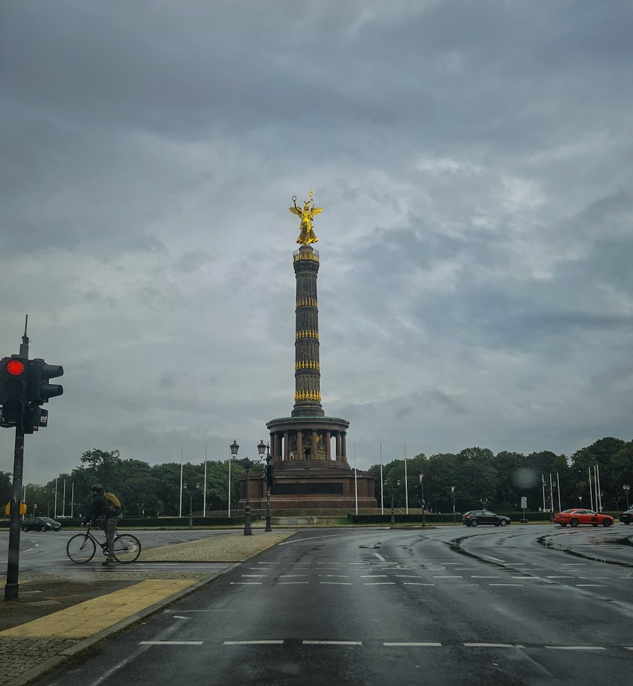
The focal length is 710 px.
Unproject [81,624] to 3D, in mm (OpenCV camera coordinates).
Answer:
(-3380, 4064, 10195)

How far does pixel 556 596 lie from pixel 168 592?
7.59 metres

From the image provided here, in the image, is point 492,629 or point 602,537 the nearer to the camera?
point 492,629

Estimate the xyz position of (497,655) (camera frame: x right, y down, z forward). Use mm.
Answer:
(2153, 3730, 8430)

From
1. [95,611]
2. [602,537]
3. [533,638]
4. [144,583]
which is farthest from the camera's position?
[602,537]

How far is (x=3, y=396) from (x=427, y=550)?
727 inches

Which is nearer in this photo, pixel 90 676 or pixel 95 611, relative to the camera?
pixel 90 676

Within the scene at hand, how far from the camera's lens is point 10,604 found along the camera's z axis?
12133mm

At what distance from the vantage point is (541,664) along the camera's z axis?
7.99 meters

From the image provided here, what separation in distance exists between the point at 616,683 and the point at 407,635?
10.2 ft

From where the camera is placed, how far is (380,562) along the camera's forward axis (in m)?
21.6

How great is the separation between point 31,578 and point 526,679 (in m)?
13.1

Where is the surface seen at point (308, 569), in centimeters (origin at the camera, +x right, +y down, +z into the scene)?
(-22, 631, 1967)

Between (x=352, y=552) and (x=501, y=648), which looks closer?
(x=501, y=648)

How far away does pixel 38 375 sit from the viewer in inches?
520

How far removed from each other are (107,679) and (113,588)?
25.5ft

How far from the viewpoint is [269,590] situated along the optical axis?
14938 millimetres

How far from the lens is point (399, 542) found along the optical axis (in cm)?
3306

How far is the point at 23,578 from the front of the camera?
16781 millimetres

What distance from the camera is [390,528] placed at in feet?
184

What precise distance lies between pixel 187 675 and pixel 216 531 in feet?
156

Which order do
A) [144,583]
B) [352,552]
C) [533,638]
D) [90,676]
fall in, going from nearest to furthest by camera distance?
1. [90,676]
2. [533,638]
3. [144,583]
4. [352,552]

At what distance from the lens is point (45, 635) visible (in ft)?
30.8
